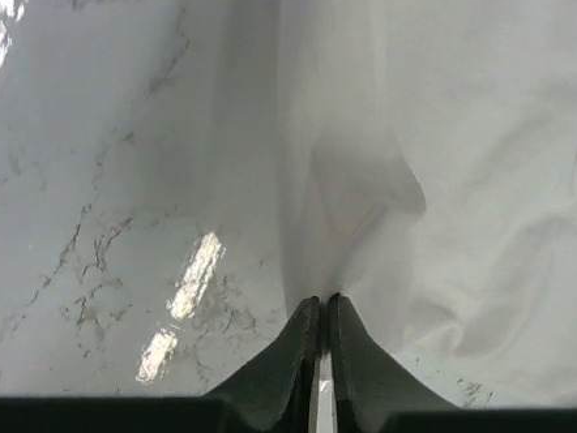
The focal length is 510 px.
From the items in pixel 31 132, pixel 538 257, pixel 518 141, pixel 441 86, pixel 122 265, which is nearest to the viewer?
pixel 31 132

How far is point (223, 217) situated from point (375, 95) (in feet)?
0.248

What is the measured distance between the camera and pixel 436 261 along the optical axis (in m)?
0.235

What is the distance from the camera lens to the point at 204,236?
0.194m

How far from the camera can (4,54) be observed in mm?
158

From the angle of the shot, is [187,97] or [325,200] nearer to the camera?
[187,97]

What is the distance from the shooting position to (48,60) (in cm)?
16.2

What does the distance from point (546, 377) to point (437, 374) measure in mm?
83

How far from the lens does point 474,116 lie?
219 mm

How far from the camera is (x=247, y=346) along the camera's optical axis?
0.213 m

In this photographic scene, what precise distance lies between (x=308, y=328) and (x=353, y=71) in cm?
11.6

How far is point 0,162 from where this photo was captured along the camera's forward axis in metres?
0.165

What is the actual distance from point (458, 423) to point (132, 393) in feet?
0.636

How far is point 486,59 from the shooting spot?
0.213 metres

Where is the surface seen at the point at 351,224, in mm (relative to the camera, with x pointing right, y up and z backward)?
(27, -4, -213)

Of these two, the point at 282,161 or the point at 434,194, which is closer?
the point at 282,161

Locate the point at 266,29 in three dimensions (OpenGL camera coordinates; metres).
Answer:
(-0.007, 0.064, -0.181)

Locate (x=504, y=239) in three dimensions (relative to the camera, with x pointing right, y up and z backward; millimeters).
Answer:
(107, -11, -245)

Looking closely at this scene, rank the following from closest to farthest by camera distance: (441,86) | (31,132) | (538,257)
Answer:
(31,132)
(441,86)
(538,257)

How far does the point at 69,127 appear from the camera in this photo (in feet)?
0.555

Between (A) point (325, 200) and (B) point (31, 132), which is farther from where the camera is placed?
(A) point (325, 200)

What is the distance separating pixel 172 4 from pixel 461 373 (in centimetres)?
22.0

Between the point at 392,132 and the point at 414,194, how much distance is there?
30 mm
